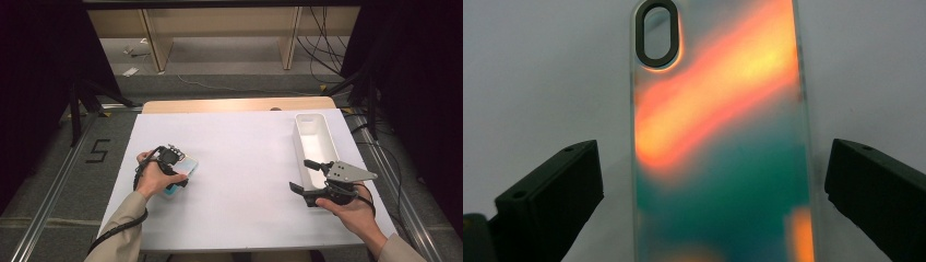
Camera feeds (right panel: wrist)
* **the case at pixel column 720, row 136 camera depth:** 10.8 centimetres
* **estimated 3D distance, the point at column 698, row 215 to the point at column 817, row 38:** 9.7 centimetres
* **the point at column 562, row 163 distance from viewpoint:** 7.1 centimetres
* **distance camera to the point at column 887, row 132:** 10.0 centimetres
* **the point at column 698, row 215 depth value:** 10.6 centimetres
